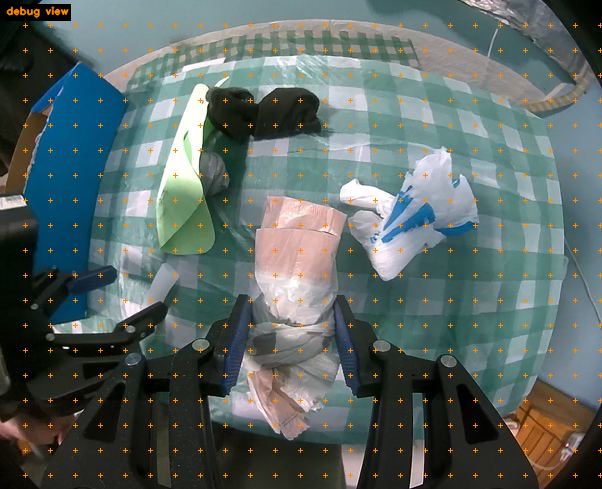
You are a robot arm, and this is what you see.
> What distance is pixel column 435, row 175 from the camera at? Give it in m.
Approx. 0.123 meters.
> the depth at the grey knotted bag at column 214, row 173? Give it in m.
Approx. 0.165 meters.
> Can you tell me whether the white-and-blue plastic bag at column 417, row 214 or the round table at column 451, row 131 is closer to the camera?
The white-and-blue plastic bag.
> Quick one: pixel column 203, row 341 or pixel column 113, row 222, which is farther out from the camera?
Pixel column 113, row 222.
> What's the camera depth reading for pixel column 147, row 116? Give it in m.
Approx. 0.213 meters.
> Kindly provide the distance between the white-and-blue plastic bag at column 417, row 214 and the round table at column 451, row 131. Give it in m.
Approx. 0.127 meters.
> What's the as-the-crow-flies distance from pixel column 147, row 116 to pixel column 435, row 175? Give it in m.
Approx. 0.305 meters.
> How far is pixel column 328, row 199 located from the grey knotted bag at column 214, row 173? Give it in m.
Approx. 0.091 meters.
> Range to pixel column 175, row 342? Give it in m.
Approx. 0.186 meters.
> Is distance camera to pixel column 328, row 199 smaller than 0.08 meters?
No.
